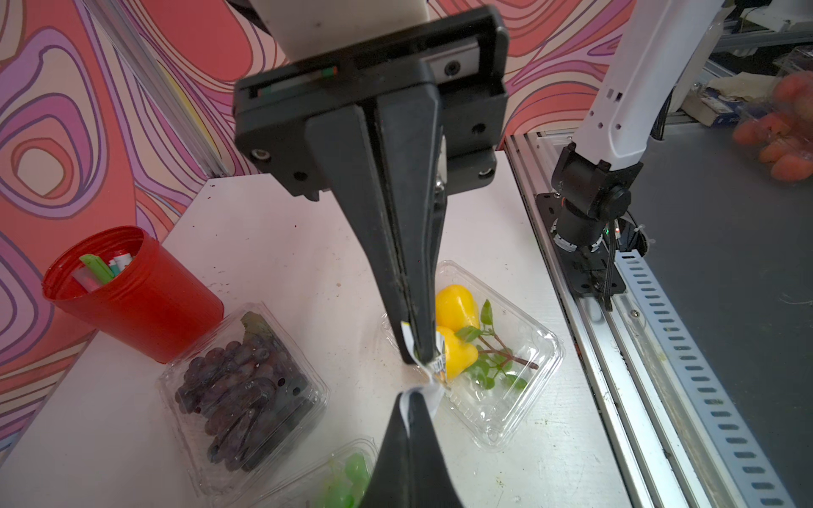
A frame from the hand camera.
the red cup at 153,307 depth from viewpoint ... 344 mm
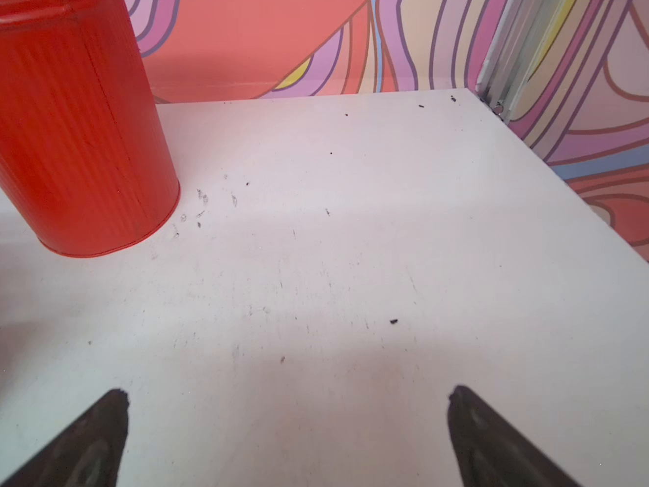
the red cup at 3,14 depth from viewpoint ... 139 mm
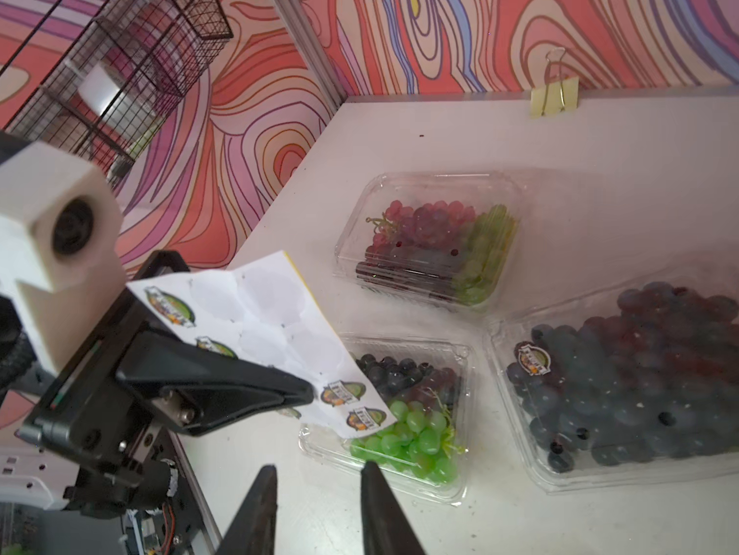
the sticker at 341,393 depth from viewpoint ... 146 mm
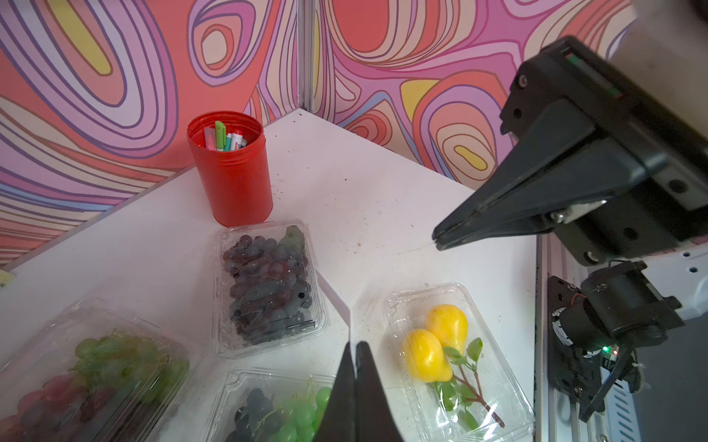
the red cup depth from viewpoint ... 373 mm
